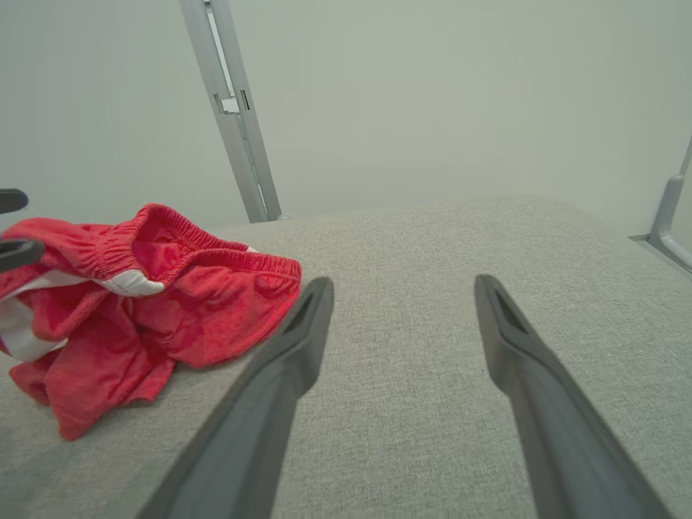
What's the distance to the garment at (147, 309) from the camera position? Give it in cm. Return JSON.
=> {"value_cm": 24.4}
Please tell me whether the surface at (329, 81) or the surface at (76, 292) is farther from the camera. Return JSON.
=> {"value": "surface at (329, 81)"}
How far back from the lens is the surface at (108, 417)? Give it in cm. Return JSON.
=> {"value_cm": 24.3}
Could you check if the surface at (117, 364) is closer to the camera than 11 cm? Return JSON.
=> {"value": false}
The surface at (524, 369) and the surface at (167, 115): which one is nearer to the camera? Return JSON.
=> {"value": "surface at (524, 369)"}
In this picture, how far from the camera is the surface at (409, 478)? Give it in cm. Return JSON.
=> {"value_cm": 18.5}
Give the 3D distance separating the surface at (329, 81) and the garment at (147, 309). Give it in cm. Return JSON.
=> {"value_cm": 58.2}
